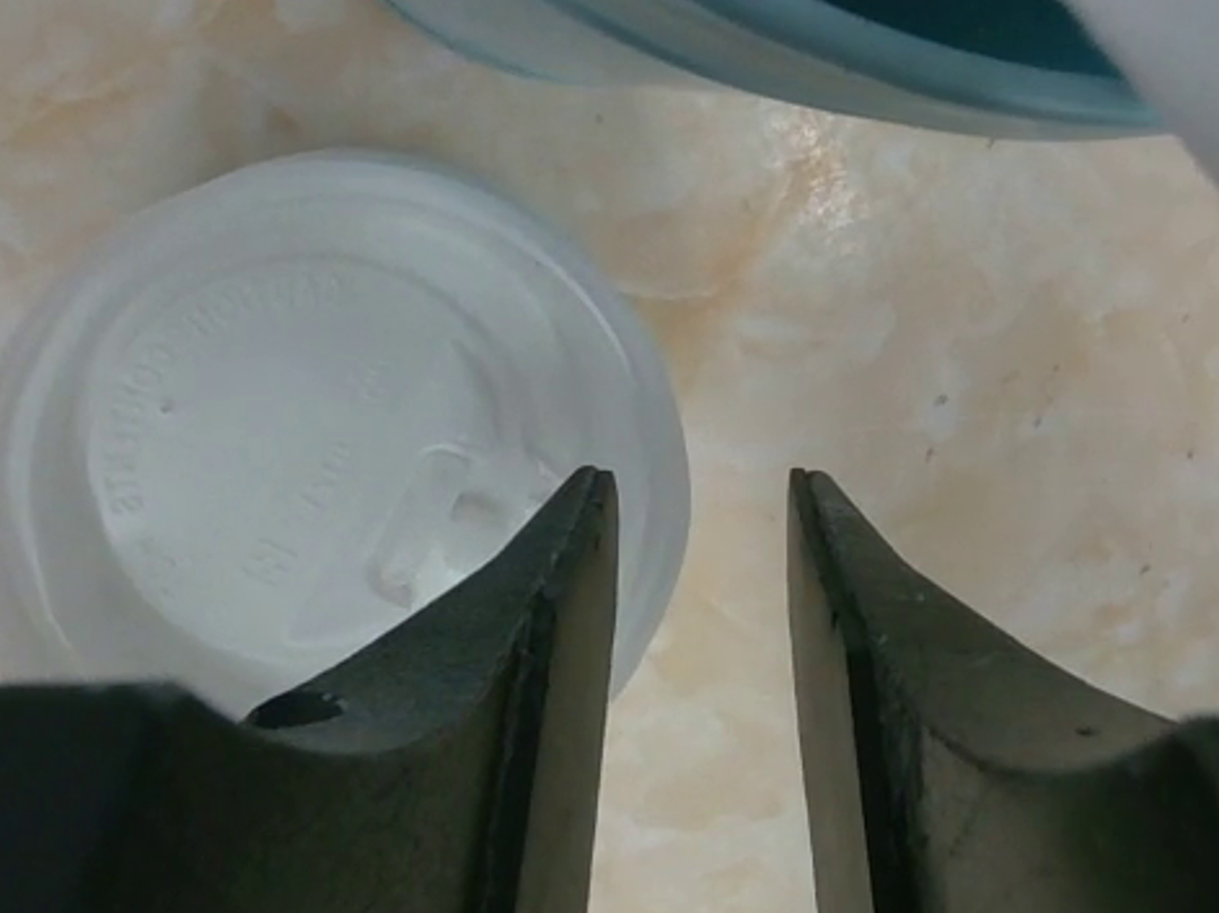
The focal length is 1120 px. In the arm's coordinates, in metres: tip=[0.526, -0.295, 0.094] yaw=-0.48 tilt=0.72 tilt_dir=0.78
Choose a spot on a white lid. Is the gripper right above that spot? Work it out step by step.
White lid: pixel (311, 386)
Spot straight below the gripper: (669, 464)
Gap right in the image ≈ -0.049 m
Gap up in the image ≈ 0.014 m
Image right, in the arm's axes = (cos(yaw), sin(yaw)) = (cos(-0.48), sin(-0.48)) = (0.887, -0.462)
Image up, in the arm's axes = (-sin(yaw), cos(yaw)) = (0.462, 0.887)
Move = gap right × image right + gap up × image up = -0.049 × (0.887, -0.462) + 0.014 × (0.462, 0.887) = (-0.037, 0.035) m
New position = tip + move = (0.526, -0.295) + (-0.037, 0.035) = (0.489, -0.260) m
Distance to move = √((-0.037)² + 0.035²) = 0.051 m
Lined up (within 0.02 m)? 0.051 ≥ 0.02, so no
